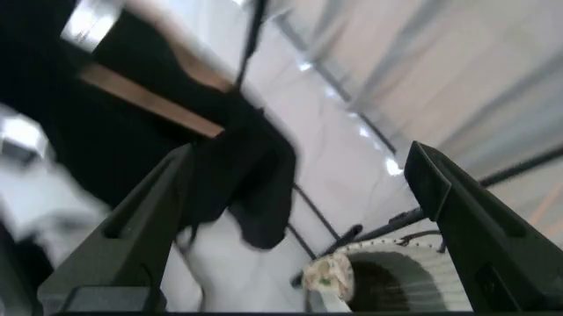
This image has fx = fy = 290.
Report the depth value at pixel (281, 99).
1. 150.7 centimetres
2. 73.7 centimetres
1

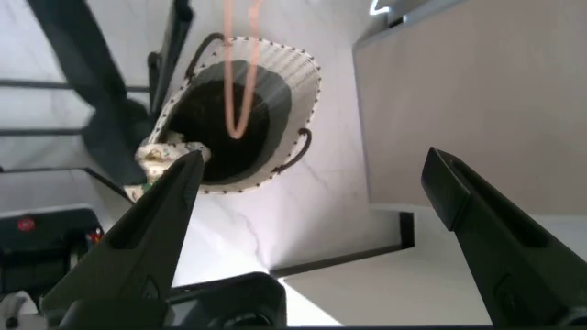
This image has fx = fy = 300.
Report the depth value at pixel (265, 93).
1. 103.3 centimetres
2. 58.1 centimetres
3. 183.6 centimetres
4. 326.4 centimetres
1

